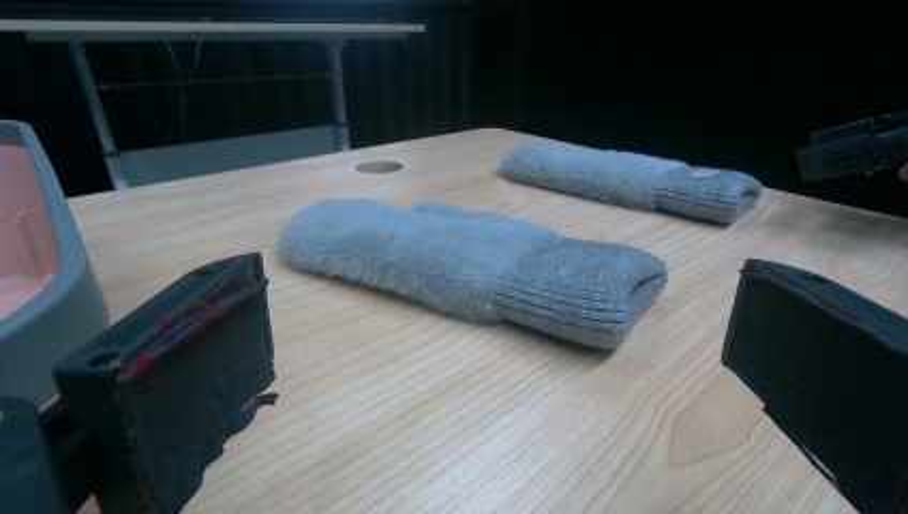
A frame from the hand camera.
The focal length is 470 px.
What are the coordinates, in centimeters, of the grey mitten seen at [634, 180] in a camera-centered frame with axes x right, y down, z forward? (15.0, -6.2, 37.9)
